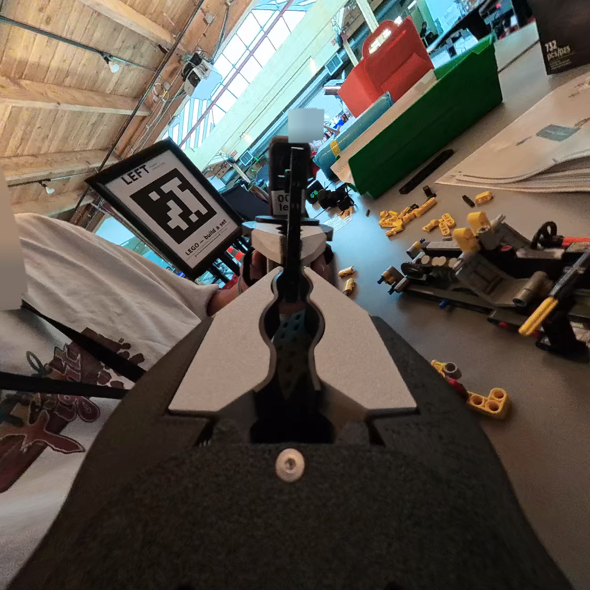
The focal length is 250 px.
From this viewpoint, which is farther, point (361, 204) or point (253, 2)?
point (253, 2)

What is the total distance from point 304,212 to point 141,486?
294 mm

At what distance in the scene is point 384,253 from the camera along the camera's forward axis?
0.350 m

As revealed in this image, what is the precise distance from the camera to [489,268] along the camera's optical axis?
176mm

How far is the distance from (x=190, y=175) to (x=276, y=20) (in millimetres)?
6294

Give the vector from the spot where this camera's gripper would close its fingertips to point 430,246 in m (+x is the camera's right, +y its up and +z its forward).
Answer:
(0.118, 0.027, 0.062)

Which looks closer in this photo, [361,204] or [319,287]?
[319,287]

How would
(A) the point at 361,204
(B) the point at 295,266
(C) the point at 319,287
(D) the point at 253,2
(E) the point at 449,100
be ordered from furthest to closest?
(D) the point at 253,2, (A) the point at 361,204, (E) the point at 449,100, (B) the point at 295,266, (C) the point at 319,287

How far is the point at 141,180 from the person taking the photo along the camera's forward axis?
2.003 ft

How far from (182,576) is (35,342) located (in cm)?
32.0

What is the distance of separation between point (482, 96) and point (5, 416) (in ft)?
2.499

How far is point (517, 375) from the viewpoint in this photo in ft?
0.483

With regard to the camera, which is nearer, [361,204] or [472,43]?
[361,204]

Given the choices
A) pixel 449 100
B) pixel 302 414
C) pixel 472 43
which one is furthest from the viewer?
pixel 472 43

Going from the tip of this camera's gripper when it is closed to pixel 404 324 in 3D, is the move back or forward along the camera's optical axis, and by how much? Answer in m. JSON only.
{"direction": "forward", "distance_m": 0.082}

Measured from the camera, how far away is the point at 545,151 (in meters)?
0.268

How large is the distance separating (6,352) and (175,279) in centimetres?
25.0

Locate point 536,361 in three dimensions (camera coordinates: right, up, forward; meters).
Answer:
(0.142, -0.039, 0.145)

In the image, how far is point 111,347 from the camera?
11.50 inches

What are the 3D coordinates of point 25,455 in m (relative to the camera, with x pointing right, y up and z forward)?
(-0.213, -0.127, 0.196)

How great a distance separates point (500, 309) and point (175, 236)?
0.671m

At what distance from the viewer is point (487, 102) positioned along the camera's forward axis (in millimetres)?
442

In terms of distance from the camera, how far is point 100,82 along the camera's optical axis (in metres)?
3.565

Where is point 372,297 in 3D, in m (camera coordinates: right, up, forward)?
(0.093, -0.003, 0.297)

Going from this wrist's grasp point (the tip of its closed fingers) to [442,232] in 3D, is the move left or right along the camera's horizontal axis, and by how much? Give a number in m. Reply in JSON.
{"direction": "right", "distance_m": 0.172}

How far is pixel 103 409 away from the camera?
250 millimetres

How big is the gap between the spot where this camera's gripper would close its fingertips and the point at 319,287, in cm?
4.3
